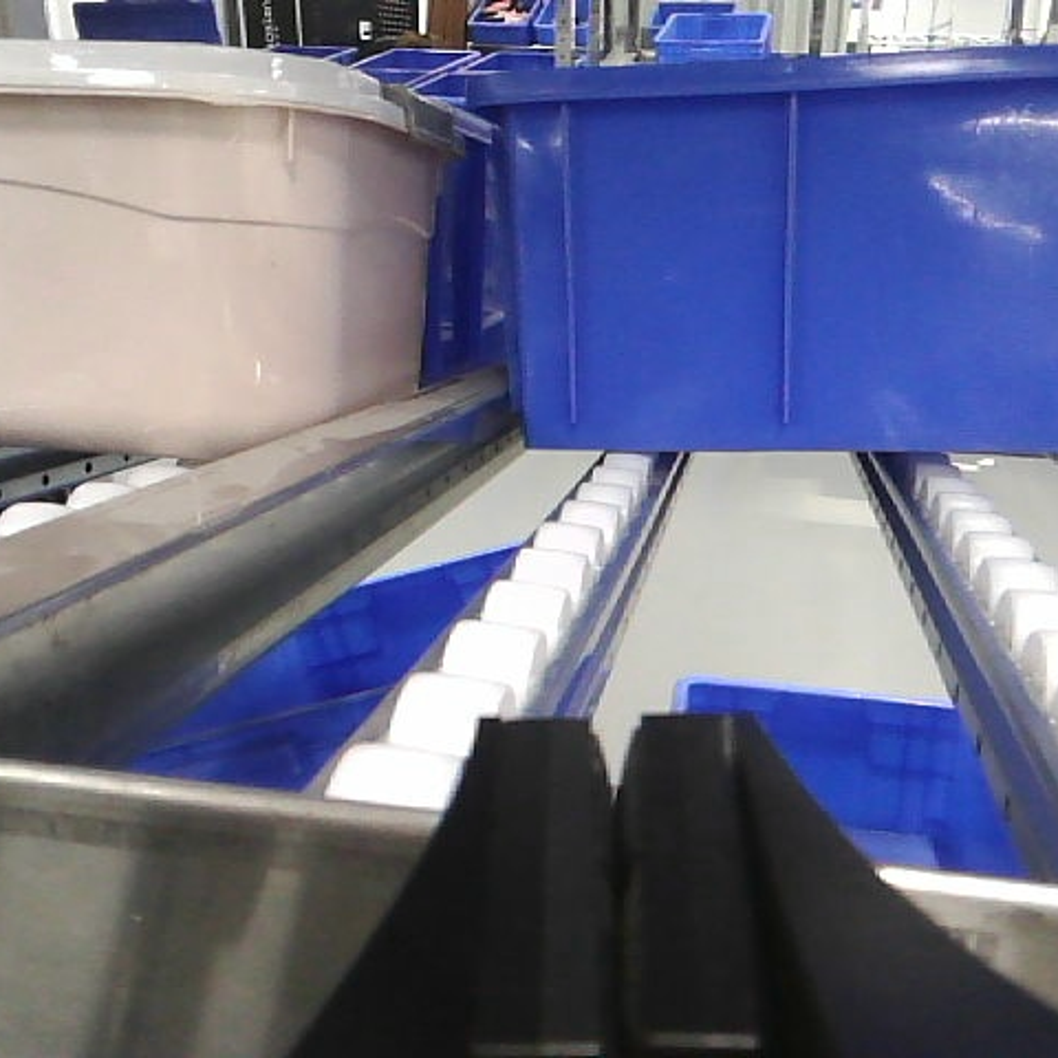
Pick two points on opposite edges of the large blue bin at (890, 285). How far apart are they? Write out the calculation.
Physical size ~ 16.9 cm
Endpoints: (890, 56), (890, 448)
Size in pixels = 448 - 56 = 392 px
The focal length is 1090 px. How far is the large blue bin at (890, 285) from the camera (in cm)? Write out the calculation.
Distance from the camera = focal length * physical size / size in pixels = 1090 * 16.9 / 392 = 47.0 cm
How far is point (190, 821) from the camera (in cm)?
13.8
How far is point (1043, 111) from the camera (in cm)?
45.5
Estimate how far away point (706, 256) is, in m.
0.494
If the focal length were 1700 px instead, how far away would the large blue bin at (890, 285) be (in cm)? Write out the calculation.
Distance from the camera = focal length * physical size / size in pixels = 1700 * 16.9 / 392 = 73.3 cm
